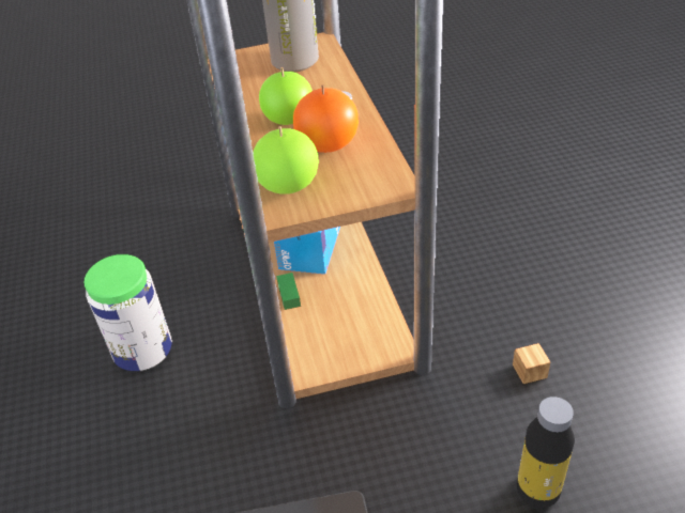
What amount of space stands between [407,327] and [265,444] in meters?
0.231

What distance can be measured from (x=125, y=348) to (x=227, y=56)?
0.463m

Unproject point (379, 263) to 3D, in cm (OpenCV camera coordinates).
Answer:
(5.1, 1.0, 104.0)

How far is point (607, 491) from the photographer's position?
795 mm

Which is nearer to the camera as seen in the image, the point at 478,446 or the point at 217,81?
the point at 217,81

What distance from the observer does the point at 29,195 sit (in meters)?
1.233

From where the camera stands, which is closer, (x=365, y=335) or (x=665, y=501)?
(x=665, y=501)

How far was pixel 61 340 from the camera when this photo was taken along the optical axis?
0.992 meters

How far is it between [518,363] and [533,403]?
49mm

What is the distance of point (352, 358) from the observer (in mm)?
921

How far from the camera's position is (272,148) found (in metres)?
0.714

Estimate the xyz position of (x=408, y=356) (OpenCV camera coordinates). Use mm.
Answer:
(80, 122, 919)

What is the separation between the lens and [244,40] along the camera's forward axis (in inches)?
62.24

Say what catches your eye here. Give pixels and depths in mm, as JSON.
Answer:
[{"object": "bottle", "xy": [546, 453], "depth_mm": 719}, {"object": "block", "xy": [288, 291], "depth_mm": 988}, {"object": "jar", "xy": [127, 312], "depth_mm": 868}, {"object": "cube", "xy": [531, 363], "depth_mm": 882}]

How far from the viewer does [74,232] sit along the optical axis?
1155 millimetres

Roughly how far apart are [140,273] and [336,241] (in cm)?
31.0

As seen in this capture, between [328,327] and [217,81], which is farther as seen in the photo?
[328,327]

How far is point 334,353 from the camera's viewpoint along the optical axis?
3.048 ft
